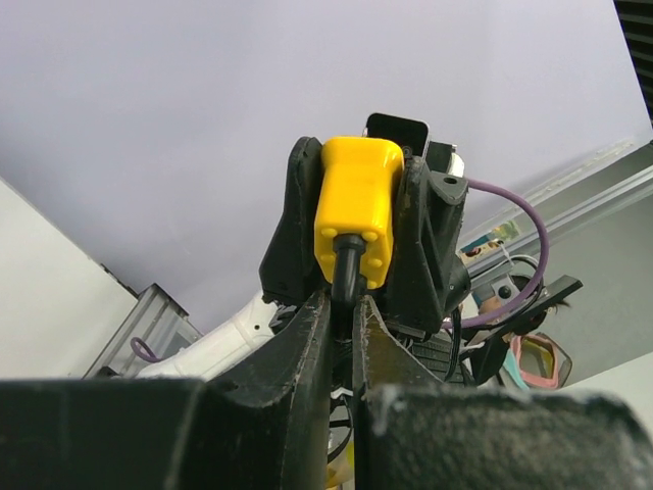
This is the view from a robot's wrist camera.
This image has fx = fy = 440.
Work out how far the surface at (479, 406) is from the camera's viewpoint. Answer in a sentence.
The distance between the lens and the surface at (479, 406) is 3.2 centimetres.

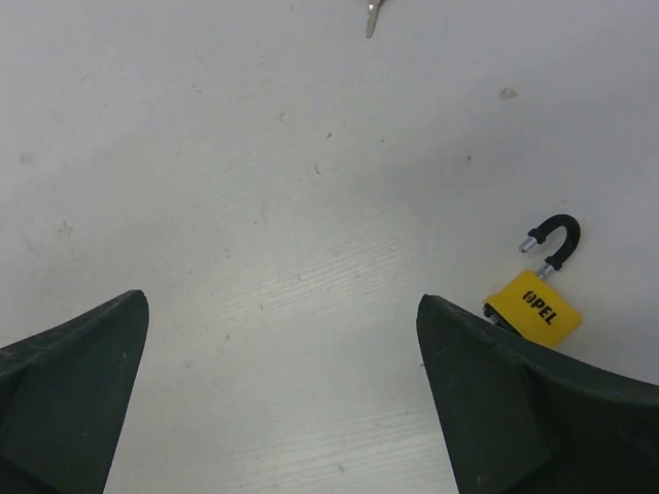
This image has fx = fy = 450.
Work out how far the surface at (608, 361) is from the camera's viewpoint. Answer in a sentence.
The distance between the lens and the surface at (608, 361) is 29.4 centimetres.

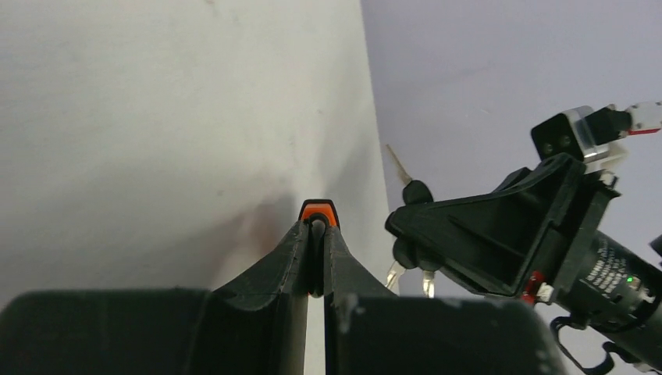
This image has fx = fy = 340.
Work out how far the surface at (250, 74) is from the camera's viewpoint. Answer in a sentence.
The distance between the lens and the surface at (250, 74) is 15.2 centimetres.

